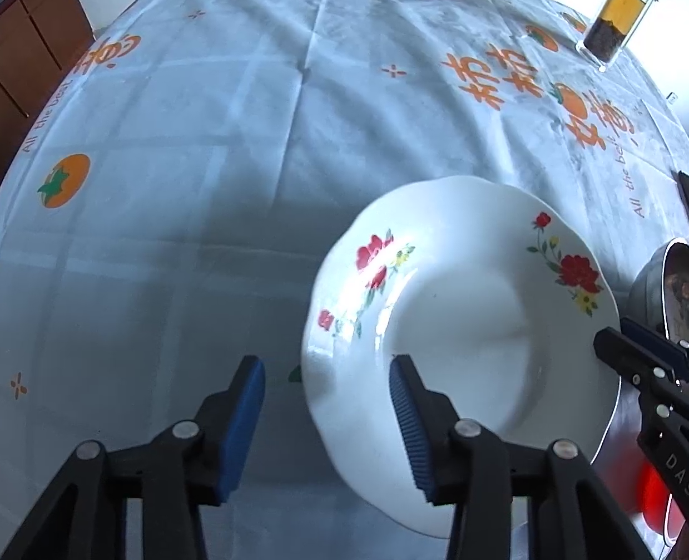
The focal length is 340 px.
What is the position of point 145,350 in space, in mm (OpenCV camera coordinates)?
(-113, 41, 168)

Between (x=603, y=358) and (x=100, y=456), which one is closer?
(x=100, y=456)

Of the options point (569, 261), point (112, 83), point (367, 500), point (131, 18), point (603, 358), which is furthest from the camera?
point (131, 18)

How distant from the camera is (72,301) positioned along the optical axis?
0.558ft

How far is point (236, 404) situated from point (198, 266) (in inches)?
4.86

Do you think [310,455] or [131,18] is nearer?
[310,455]

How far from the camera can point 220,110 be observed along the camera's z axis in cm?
22.6

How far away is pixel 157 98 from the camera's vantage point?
0.751ft

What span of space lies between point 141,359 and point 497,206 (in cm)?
21.7

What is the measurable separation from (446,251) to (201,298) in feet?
0.455

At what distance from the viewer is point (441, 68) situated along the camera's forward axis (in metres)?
0.262

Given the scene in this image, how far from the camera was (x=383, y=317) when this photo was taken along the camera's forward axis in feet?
0.550

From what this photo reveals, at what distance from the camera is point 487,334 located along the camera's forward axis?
0.578 feet

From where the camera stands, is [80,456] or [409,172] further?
[409,172]

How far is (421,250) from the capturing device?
172mm

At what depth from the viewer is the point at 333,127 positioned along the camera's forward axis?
22.7cm

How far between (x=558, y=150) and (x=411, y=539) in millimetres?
318

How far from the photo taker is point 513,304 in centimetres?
17.9

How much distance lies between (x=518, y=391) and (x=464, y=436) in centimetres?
12.1

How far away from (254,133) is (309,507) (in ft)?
0.788

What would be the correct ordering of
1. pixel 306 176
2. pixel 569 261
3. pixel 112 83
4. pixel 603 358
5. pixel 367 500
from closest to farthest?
pixel 367 500 < pixel 603 358 < pixel 569 261 < pixel 306 176 < pixel 112 83

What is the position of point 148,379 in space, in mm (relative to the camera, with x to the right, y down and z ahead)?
(-110, 57, 163)

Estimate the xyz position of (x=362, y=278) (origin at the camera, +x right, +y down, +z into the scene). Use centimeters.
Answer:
(0.8, -0.1, 15.5)
